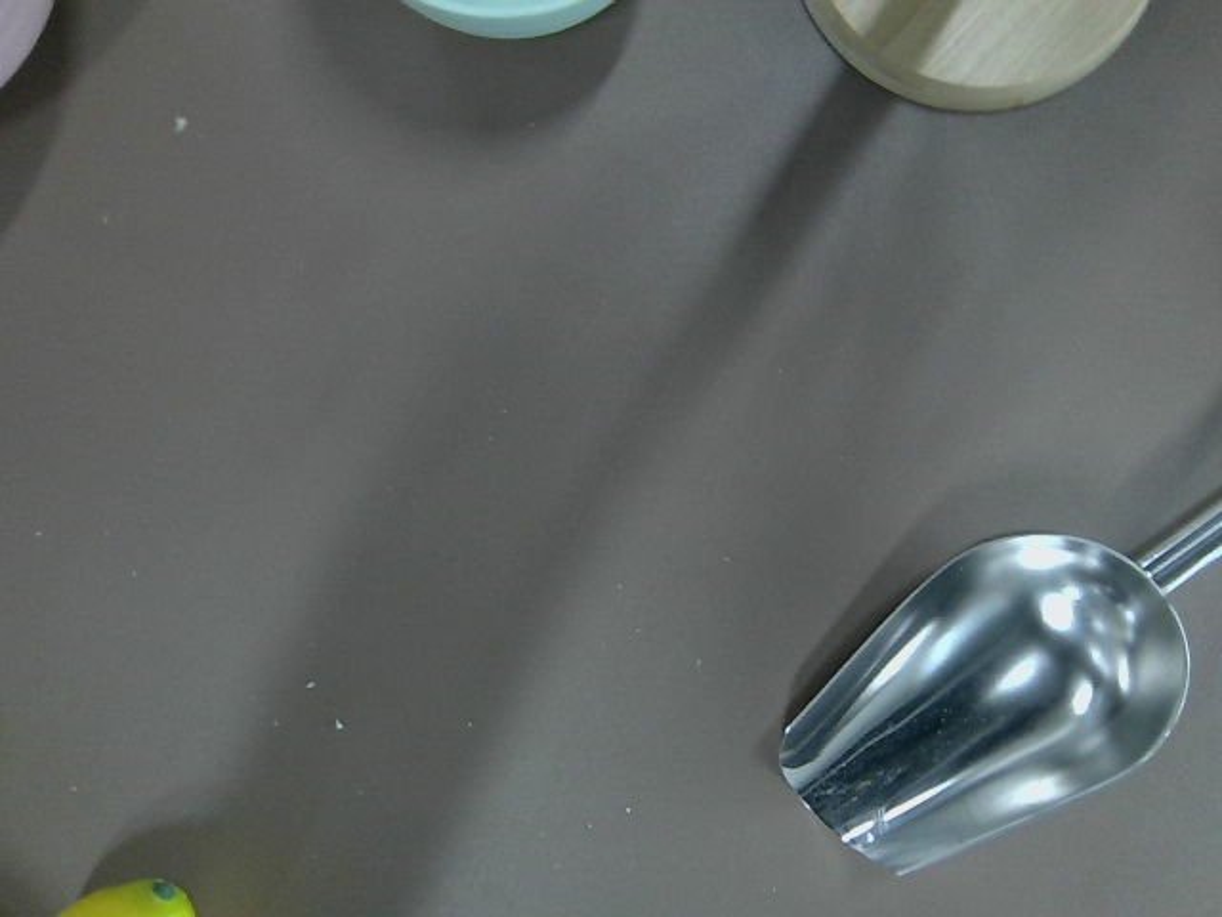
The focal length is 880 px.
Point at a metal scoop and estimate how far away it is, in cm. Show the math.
Position in the image: (1024, 679)
Edges: (787, 781), (1171, 605)
Size in the image = √((1171 − 787)² + (781 − 605)²) = 422 px
Real size ≈ 15.2 cm
Depth = focal length × real size / size in the image = 880 × 15.2 / 422 = 31.7 cm
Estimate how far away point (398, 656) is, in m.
0.346
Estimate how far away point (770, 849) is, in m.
0.345
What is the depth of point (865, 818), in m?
0.336
